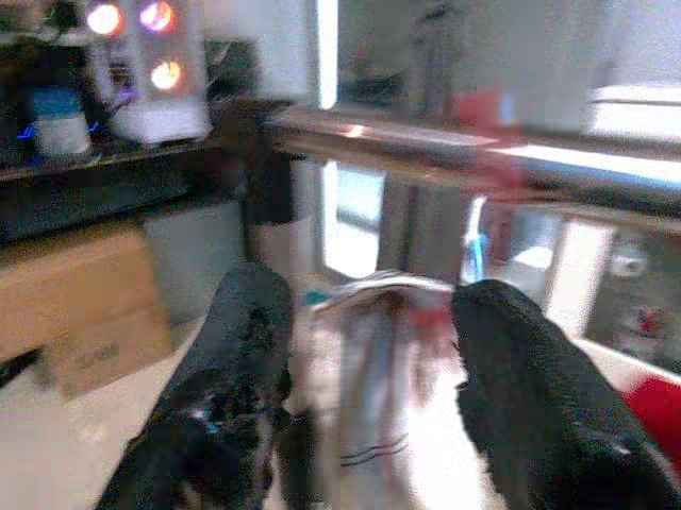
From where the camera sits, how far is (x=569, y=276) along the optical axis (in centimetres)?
70.1

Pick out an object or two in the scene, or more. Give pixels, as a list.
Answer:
- rail (425,143)

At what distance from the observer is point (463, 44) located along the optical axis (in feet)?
3.302

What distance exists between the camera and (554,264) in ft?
2.319

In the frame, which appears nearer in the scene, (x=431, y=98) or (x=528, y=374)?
(x=528, y=374)

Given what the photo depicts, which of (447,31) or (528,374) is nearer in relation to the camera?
(528,374)

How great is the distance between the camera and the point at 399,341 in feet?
0.759

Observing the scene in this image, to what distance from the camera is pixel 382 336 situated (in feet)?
0.771

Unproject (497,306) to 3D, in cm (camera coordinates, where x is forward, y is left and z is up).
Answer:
(8.4, -3.1, -1.1)

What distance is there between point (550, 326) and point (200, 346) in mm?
61

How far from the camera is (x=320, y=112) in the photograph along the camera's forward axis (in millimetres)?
171

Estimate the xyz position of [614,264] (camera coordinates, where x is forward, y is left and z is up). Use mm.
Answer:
(696, -444, -22)

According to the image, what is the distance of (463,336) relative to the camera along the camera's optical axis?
0.094 m

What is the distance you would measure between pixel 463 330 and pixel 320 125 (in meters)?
0.101

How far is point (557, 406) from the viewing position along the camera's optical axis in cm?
6.3

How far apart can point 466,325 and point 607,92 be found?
2.162 ft

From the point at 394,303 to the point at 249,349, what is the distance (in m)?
0.172
